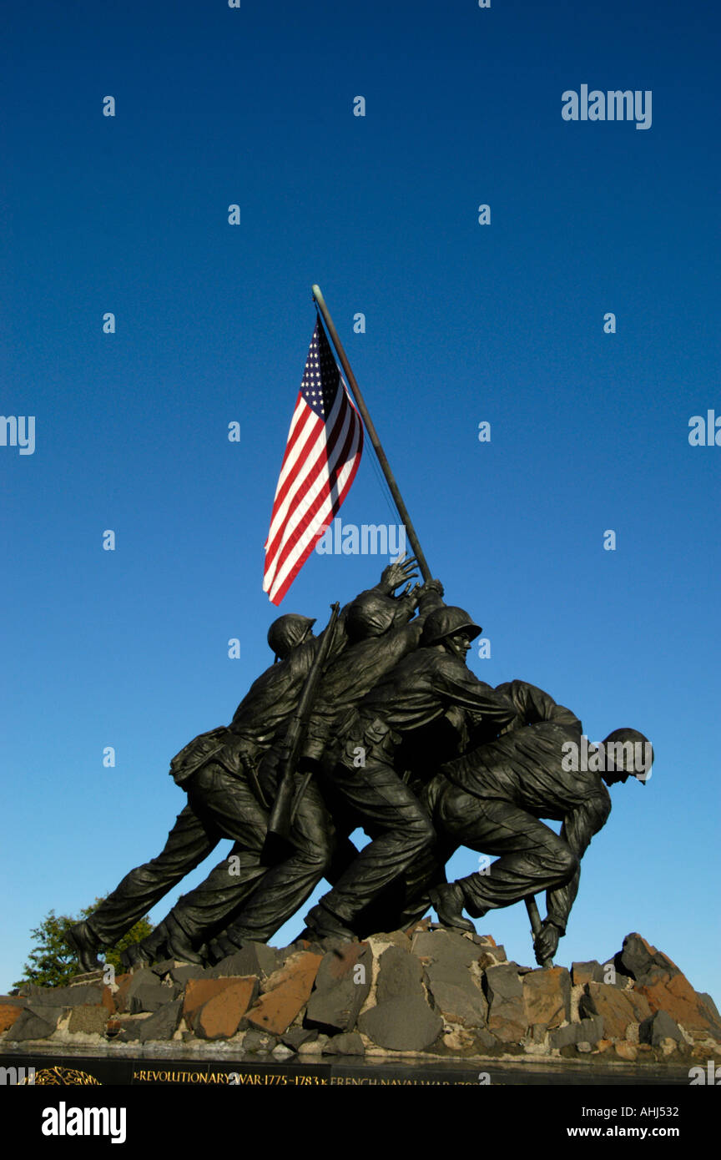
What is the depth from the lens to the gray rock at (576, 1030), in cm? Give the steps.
Opposite edges: (550, 1035), (603, 1030)
Real span across the view ≈ 39.9 cm
Span in pixels = √((603 − 550)² + (1035 − 1030)²) = 53 px
Focal length ≈ 1170 px
Depth = focal length × real span / span in pixels = 1170 × 39.9 / 53 = 880.8 cm
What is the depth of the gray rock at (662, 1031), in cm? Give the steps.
Opposite edges: (639, 1035), (683, 1035)
Real span across the view ≈ 33.4 cm
Span in pixels = 683 − 639 = 44 px
Depth = focal length × real span / span in pixels = 1170 × 33.4 / 44 = 888.1 cm
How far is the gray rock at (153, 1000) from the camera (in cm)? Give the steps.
Opposite edges: (133, 997), (180, 995)
Real span across the view ≈ 36.2 cm
Span in pixels = √((180 − 133)² + (997 − 995)²) = 47 px
Depth = focal length × real span / span in pixels = 1170 × 36.2 / 47 = 901.1 cm
